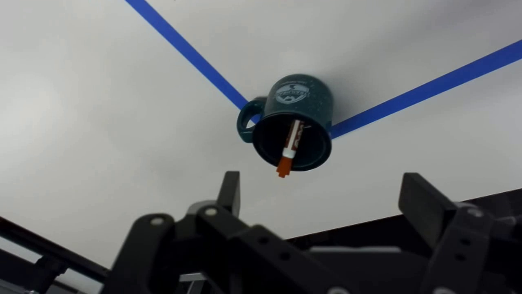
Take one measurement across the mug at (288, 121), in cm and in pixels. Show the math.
True size ≈ 13.2 cm
Edges: (237, 120), (331, 123)
Apparent size = sqrt((331 - 237)^2 + (123 - 120)^2) = 94 px
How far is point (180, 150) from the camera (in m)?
0.605
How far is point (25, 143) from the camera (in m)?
0.718
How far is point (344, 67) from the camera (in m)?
0.393
